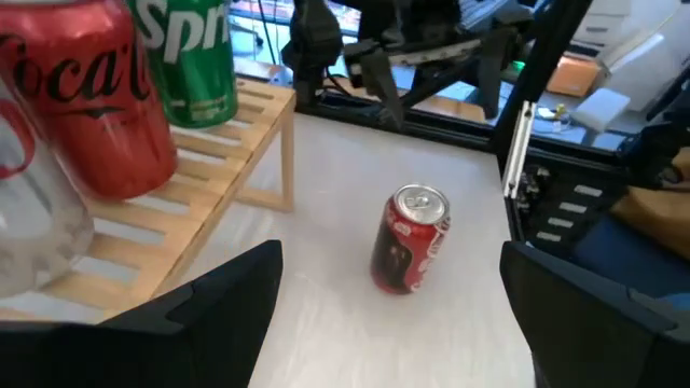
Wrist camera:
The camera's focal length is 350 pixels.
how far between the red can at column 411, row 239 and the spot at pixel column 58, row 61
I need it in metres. The distance is about 0.271 metres.
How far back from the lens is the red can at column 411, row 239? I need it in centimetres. Somewhere near 32.2 centimetres.
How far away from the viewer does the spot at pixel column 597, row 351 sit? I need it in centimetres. Looks like 6.7 centimetres.
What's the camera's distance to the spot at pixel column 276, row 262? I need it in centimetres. About 10.2 centimetres.
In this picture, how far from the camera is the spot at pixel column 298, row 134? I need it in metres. Close to 0.599 metres.
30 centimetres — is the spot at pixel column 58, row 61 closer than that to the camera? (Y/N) Y
